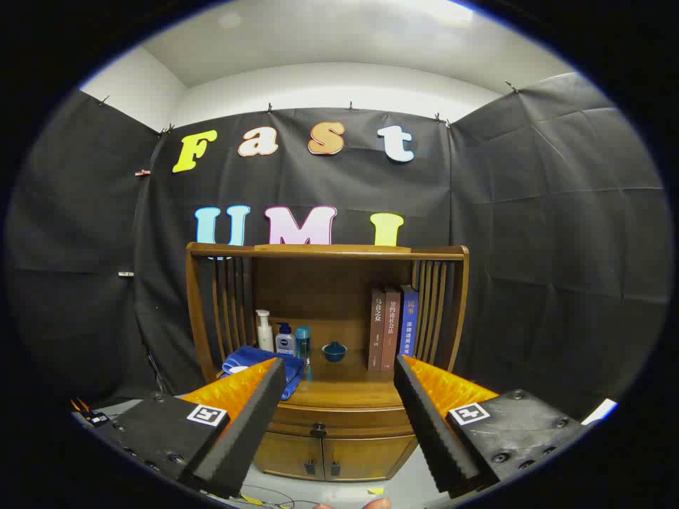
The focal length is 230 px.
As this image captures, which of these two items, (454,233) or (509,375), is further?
(454,233)

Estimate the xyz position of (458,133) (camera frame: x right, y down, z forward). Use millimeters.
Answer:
(703, -841, 1067)

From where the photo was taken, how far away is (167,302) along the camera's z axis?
0.99 meters

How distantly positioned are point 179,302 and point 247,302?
645 millimetres

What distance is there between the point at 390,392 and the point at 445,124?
5.217ft

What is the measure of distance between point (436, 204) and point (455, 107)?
976mm

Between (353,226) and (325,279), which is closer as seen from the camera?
(325,279)

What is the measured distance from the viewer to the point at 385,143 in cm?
109.7

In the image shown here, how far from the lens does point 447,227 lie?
1.08 metres

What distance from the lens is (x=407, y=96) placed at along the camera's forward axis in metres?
1.16

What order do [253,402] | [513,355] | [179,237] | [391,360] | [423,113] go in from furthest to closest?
[423,113] → [179,237] → [513,355] → [391,360] → [253,402]

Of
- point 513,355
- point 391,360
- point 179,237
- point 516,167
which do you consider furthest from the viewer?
point 179,237

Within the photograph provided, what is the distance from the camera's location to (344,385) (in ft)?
1.59

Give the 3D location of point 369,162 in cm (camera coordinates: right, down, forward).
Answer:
(15.0, -53.3, 108.3)

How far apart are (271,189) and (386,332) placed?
89.8 centimetres

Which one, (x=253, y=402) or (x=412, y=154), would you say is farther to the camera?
(x=412, y=154)

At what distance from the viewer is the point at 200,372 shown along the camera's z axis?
102.2 cm

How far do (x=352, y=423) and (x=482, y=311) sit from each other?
2.523 feet

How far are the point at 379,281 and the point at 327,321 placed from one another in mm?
220

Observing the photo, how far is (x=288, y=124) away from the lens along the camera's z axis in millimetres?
1080

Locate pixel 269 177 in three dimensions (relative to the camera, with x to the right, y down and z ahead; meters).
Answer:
(-0.344, -0.438, 1.055)

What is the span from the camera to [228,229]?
1024 mm

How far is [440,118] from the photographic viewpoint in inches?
45.57
